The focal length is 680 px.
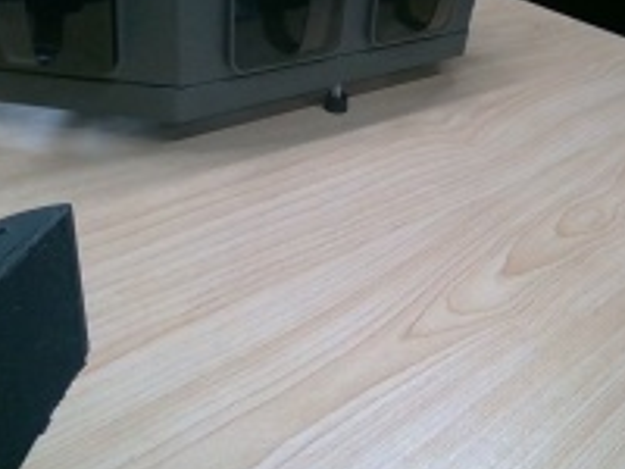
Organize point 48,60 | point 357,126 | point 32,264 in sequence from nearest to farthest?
point 32,264
point 48,60
point 357,126

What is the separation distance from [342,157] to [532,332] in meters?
0.169

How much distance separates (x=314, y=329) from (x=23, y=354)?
214 mm

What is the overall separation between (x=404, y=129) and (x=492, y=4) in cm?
43.4

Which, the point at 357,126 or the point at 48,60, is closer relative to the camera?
the point at 48,60

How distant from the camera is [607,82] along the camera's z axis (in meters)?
0.618

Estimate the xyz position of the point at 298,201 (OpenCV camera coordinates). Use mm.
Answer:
(-8, -18, 372)

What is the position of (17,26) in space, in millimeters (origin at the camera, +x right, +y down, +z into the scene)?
(-146, -103, 330)

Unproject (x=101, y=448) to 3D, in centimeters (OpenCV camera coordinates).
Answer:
(-6.9, 7.0, 22.8)

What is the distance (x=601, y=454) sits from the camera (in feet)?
0.828

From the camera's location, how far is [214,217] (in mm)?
350

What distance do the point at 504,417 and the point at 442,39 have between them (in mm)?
340

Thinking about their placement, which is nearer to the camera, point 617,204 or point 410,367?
point 410,367

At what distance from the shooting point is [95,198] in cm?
35.0

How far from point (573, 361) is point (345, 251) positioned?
115mm

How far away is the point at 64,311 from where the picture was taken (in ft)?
0.298

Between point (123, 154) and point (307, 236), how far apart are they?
124mm

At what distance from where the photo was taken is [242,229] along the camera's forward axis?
1.129 ft

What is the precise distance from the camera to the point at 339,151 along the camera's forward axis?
42.7 centimetres

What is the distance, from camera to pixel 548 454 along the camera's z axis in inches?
9.85

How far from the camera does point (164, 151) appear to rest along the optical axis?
398 millimetres

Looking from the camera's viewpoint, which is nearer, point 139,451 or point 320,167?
point 139,451

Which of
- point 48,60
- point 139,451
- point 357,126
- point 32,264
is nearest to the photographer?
point 32,264
